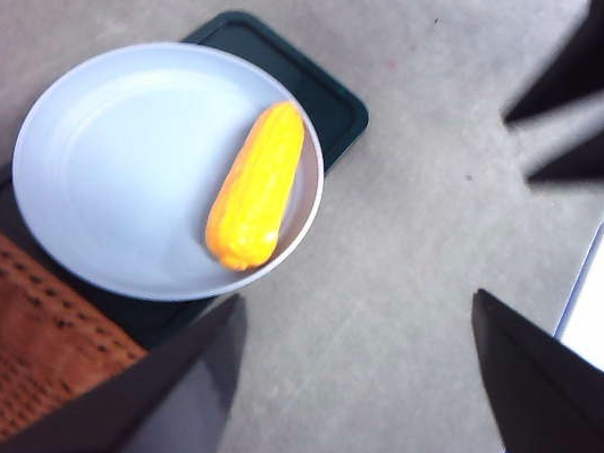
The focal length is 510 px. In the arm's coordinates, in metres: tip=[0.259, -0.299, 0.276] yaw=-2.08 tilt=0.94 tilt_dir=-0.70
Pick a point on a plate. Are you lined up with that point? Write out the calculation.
Plate: pixel (126, 150)
Going straight down, the gripper lands at: (264, 433)
Gap right in the image ≈ -0.120 m
Gap up in the image ≈ 0.185 m
Image right, in the arm's axes = (cos(yaw), sin(yaw)) = (cos(-2.08), sin(-2.08)) = (-0.487, -0.873)
Image up, in the arm's axes = (-sin(yaw), cos(yaw)) = (0.873, -0.487)
Move = gap right × image right + gap up × image up = -0.120 × (-0.487, -0.873) + 0.185 × (0.873, -0.487) = (0.220, 0.015) m
Goal = tip + move = (0.259, -0.299) + (0.220, 0.015) = (0.479, -0.284) m
Length of the move = √(0.220² + 0.015²) = 0.221 m
Lined up (within 0.02 m)? 0.221 ≥ 0.02, so no
